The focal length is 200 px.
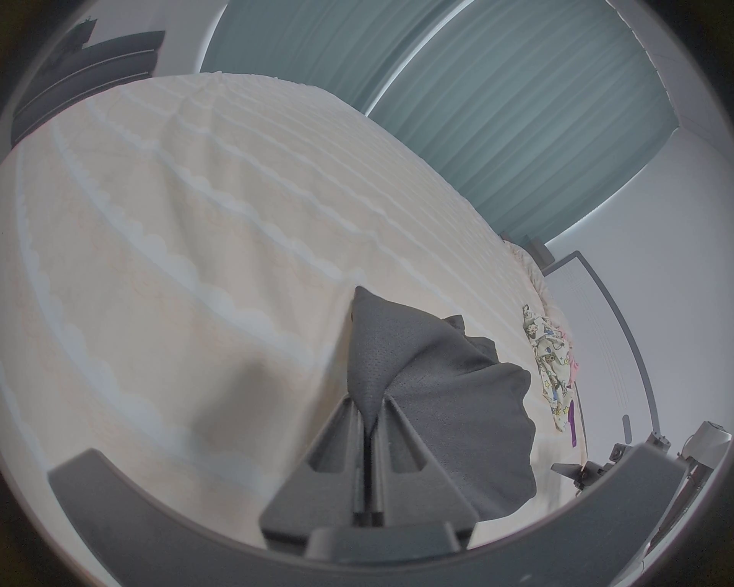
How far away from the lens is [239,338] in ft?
0.338

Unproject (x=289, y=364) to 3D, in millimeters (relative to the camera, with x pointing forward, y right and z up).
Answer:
(113, -47, -43)

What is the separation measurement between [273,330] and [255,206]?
115mm

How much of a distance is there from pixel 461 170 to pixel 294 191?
4.831 feet

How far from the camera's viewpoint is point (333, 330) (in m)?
0.143

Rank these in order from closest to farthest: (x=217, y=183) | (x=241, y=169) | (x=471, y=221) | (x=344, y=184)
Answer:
(x=217, y=183), (x=241, y=169), (x=344, y=184), (x=471, y=221)

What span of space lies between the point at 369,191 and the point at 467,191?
1.386 m

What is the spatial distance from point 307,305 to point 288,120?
394 mm

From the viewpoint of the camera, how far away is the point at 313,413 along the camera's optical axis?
0.105m

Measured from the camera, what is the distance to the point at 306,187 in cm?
21.2

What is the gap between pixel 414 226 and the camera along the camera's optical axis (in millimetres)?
331

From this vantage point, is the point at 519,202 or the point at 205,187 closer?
the point at 205,187

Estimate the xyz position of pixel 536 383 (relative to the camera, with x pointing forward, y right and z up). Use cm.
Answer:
(35.8, 41.0, -21.7)

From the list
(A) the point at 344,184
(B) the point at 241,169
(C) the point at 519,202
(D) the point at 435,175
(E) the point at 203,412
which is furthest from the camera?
(C) the point at 519,202

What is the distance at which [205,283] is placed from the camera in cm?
10.3

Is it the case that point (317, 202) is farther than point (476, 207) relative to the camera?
No

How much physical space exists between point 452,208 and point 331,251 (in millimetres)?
624

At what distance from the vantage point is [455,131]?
3.334 feet

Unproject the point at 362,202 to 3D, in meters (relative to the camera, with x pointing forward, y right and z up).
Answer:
(0.268, -0.005, 0.129)

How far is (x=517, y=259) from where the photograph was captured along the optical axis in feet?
3.645

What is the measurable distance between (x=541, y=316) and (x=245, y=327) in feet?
2.471

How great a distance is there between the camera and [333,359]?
13.2cm

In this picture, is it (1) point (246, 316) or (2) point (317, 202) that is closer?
(1) point (246, 316)
